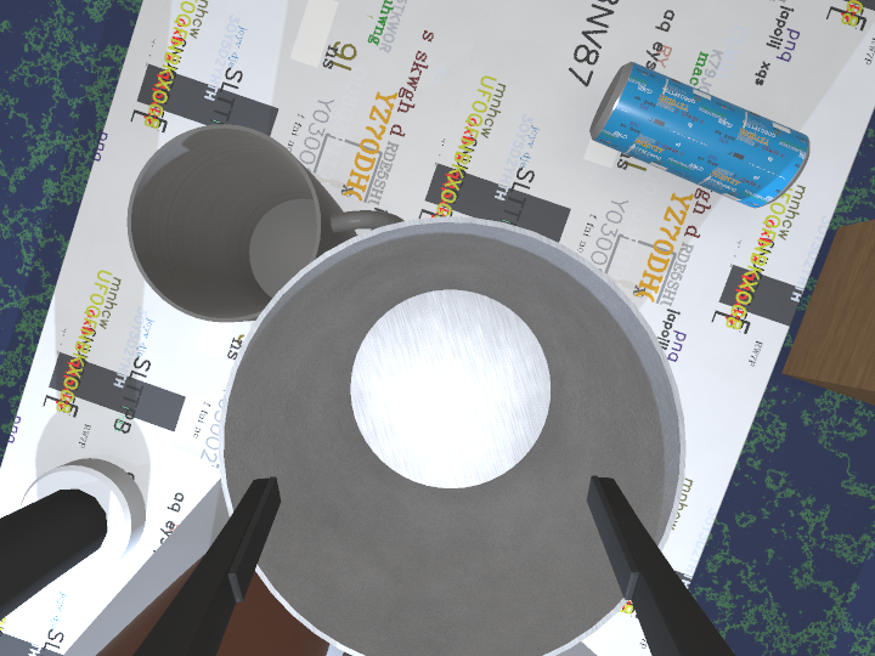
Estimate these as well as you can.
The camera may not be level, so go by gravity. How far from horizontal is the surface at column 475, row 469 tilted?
0 deg

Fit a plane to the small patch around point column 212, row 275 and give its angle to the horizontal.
87 deg

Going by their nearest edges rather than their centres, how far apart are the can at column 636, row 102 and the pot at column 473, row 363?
120 mm

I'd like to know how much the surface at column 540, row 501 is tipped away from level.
79 deg

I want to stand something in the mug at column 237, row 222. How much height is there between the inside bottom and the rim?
127 mm

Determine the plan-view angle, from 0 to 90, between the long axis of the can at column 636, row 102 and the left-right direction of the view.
23 deg

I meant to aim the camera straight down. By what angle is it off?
3 deg

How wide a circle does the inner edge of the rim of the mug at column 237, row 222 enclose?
96 mm

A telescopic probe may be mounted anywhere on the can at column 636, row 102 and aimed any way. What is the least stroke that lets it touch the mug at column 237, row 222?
150 mm

